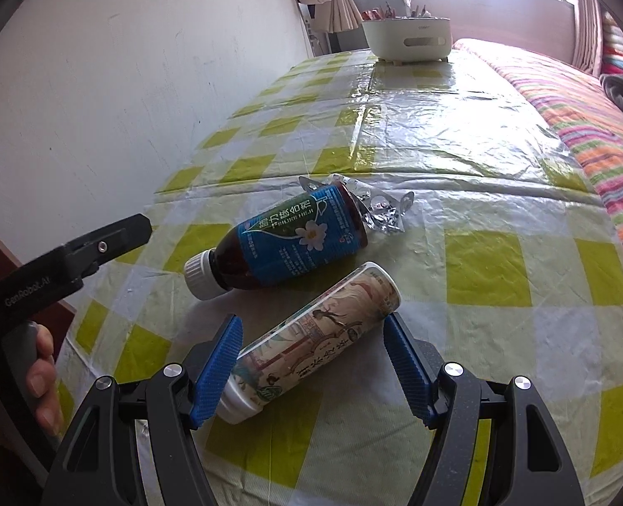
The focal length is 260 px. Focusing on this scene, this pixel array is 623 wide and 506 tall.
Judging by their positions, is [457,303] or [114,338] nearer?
[457,303]

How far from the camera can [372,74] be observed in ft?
1.374

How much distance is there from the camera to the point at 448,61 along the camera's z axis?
0.423m

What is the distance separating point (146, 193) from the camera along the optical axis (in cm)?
49.5

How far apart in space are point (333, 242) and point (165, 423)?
0.361 ft

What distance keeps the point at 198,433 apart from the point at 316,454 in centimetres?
7.0

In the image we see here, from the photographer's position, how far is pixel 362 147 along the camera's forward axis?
24.0 centimetres

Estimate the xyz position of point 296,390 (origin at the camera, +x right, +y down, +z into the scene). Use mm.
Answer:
(-8, 70, 118)

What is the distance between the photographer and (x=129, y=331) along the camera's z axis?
6.78 inches

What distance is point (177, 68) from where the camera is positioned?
1.565 ft

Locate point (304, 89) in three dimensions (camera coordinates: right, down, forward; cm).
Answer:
(-1.4, -32.8, 43.9)

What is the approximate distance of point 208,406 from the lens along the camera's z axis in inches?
2.78

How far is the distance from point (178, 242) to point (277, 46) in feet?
3.555

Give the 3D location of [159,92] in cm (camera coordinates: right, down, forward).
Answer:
(-37.2, -39.4, 45.4)

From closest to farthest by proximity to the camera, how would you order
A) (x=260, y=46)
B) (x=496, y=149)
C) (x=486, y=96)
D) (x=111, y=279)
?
1. (x=496, y=149)
2. (x=111, y=279)
3. (x=486, y=96)
4. (x=260, y=46)

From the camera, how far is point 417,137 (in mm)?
230

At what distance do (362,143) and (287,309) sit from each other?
18.7 cm

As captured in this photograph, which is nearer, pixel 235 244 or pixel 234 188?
pixel 235 244

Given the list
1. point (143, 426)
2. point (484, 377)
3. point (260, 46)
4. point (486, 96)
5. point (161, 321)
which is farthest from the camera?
point (260, 46)

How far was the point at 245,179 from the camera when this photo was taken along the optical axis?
260mm

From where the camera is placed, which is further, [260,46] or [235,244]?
[260,46]

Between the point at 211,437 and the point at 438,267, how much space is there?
16.5 centimetres

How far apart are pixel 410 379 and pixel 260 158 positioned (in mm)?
272
